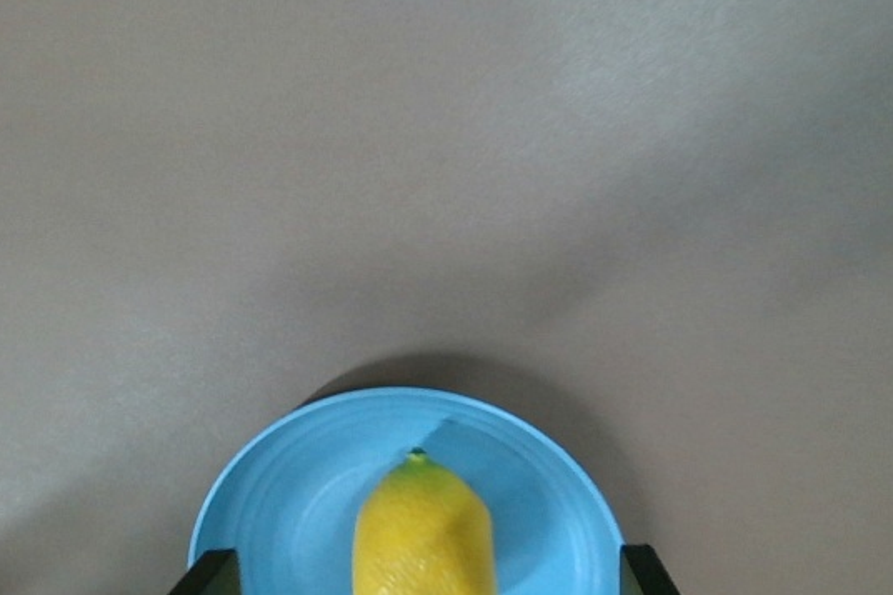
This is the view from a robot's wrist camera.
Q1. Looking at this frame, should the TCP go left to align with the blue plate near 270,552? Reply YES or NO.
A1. YES.

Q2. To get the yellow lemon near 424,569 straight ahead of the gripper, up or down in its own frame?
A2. down

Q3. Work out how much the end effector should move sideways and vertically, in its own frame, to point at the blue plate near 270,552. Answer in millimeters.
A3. left: 82, down: 63

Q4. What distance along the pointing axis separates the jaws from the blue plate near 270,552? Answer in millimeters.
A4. 129

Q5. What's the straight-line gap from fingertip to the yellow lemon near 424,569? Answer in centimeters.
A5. 8.5

